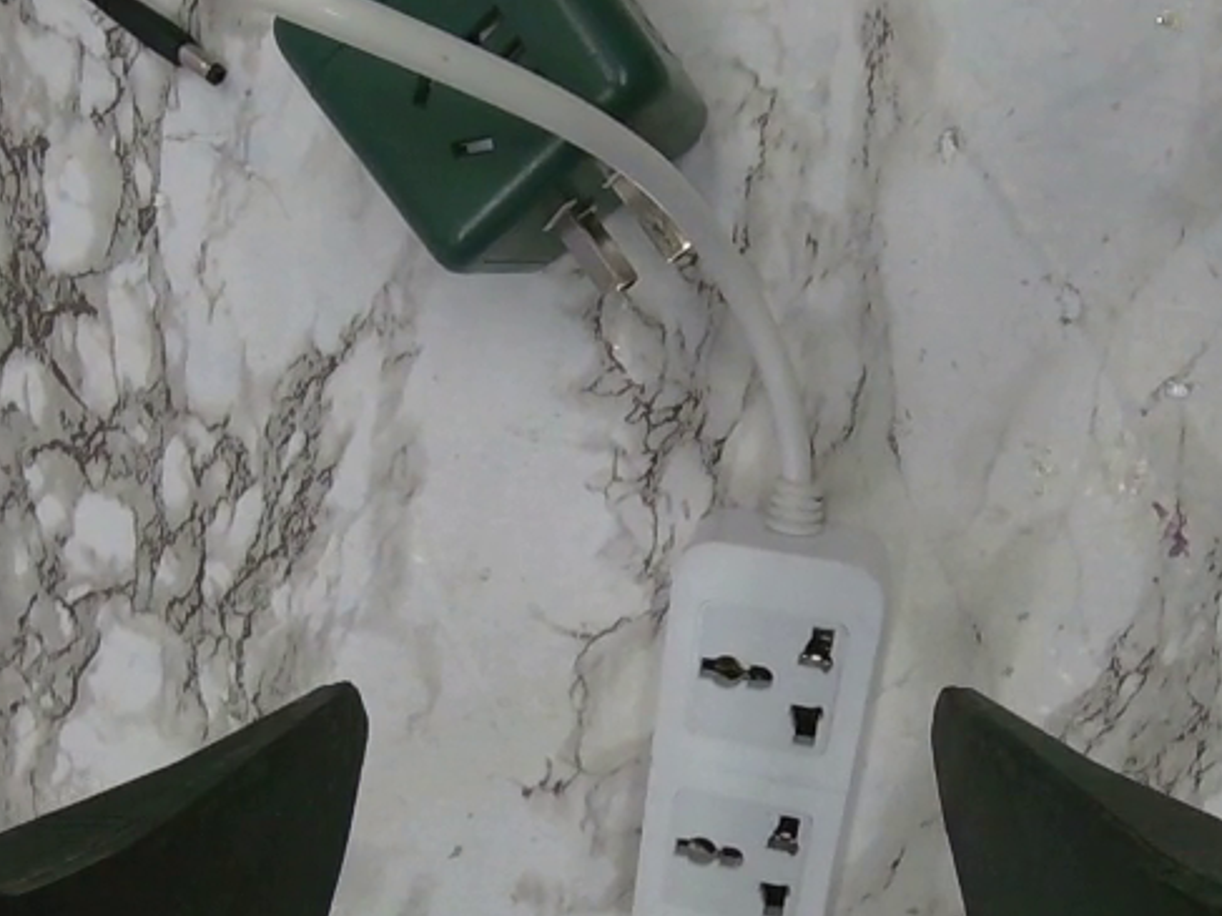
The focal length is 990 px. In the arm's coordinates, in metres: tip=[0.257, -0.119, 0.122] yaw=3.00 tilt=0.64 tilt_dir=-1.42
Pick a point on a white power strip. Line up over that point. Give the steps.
White power strip: pixel (774, 631)
Going straight down, the gripper lands at: (732, 582)
Offset right in the image ≈ 0.010 m
Offset up in the image ≈ -0.011 m
Image right, in the arm's axes = (cos(yaw), sin(yaw)) = (cos(3.00), sin(3.00)) = (-0.990, 0.141)
Image up, in the arm's axes = (-sin(yaw), cos(yaw)) = (-0.141, -0.990)
Move = offset right · image right + offset up · image up = 0.010 · (-0.990, 0.141) + (-0.011) · (-0.141, -0.990) = (-0.008, 0.012) m
Goal = tip + move = (0.257, -0.119) + (-0.008, 0.012) = (0.249, -0.107) m
Distance to move = √((-0.008)² + 0.012²) = 0.014 m
Lined up before the move (within 0.02 m)? 0.014 < 0.02, so yes
